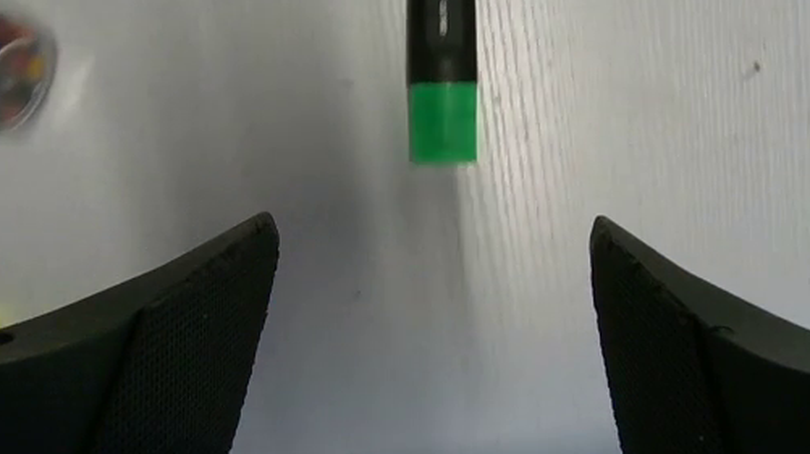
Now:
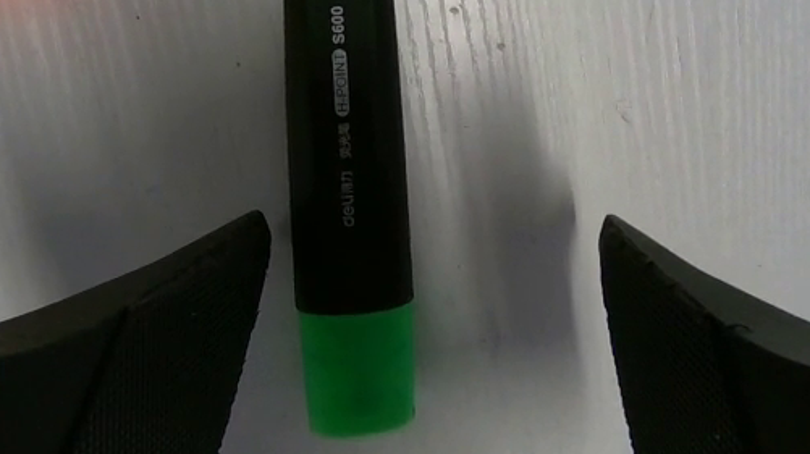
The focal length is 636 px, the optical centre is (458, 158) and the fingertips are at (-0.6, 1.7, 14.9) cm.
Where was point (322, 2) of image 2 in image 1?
out of view
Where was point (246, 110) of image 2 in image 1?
out of view
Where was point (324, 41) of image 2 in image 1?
out of view
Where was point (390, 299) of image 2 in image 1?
[464, 75]
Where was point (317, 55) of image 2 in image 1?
out of view
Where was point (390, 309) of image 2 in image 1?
[463, 81]
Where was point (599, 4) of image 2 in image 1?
out of view
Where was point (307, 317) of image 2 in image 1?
[415, 86]
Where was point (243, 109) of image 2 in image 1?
out of view
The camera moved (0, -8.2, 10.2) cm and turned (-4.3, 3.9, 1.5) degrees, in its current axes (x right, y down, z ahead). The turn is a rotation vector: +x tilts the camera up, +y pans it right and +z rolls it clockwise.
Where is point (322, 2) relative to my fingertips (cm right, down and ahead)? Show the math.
Match in image 1: out of view, so can't triangulate
Depth by eye ≈ 13.5 cm
Right of the camera = (x − centre x) × depth / focal length = (322 − 458) × 13.5 / 636 = -2.9 cm
Down from the camera = (y − centre y) × depth / focal length = (2 − 158) × 13.5 / 636 = -3.3 cm
Offset = (right, down, depth) − fingertips = (-2.9, -3.3, 13.5) − (-0.6, 1.7, 14.9) = (-2.3, -5.0, -1.4) cm
Between the fingers? no
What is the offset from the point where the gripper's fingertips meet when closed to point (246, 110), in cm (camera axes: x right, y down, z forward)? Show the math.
Match in image 1: out of view, so can't triangulate
Depth by eye ≈ 14.6 cm
Right of the camera = (x − centre x) × depth / focal length = (246 − 458) × 14.6 / 636 = -4.9 cm
Down from the camera = (y − centre y) × depth / focal length = (110 − 158) × 14.6 / 636 = -1.1 cm
Offset = (right, down, depth) − fingertips = (-4.9, -1.1, 14.6) − (-0.6, 1.7, 14.9) = (-4.3, -2.8, -0.3) cm
Between the fingers? no
